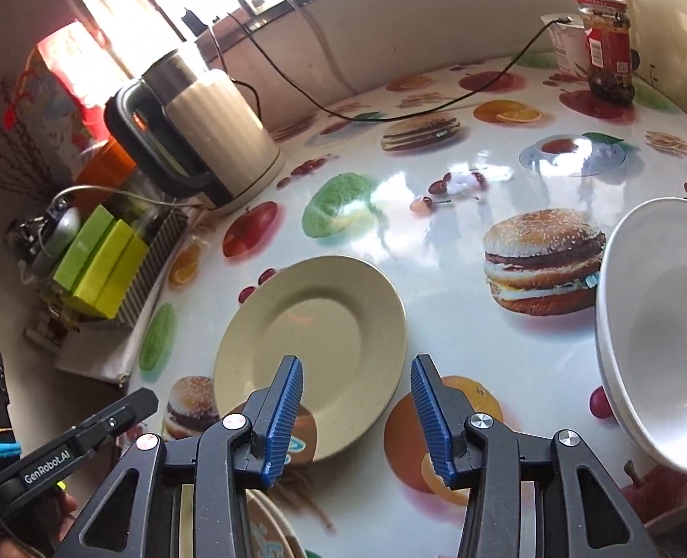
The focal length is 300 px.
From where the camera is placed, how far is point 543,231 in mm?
173

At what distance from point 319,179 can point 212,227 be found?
6.96 inches

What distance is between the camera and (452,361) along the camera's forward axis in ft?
0.518

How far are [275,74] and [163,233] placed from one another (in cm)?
34.2

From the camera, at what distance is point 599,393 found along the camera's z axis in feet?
0.347

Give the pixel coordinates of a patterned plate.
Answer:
[271,551]

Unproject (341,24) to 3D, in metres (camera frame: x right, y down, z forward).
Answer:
(-0.007, -0.419, 0.368)

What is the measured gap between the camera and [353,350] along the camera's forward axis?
0.182 m

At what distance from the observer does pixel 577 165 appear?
0.185m

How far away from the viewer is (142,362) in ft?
1.002

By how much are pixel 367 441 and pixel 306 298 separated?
0.112m

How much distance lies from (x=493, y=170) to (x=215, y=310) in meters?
0.292

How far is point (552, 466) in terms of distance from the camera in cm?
5.2

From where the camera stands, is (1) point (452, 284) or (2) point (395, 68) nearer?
(1) point (452, 284)

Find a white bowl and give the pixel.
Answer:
(675, 339)

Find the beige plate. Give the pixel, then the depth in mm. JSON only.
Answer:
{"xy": [313, 344], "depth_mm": 200}

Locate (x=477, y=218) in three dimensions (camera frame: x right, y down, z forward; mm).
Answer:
(98, -45, 204)

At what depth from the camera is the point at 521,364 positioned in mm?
138

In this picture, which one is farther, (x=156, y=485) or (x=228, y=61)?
(x=228, y=61)

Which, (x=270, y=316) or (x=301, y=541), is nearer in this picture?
(x=301, y=541)
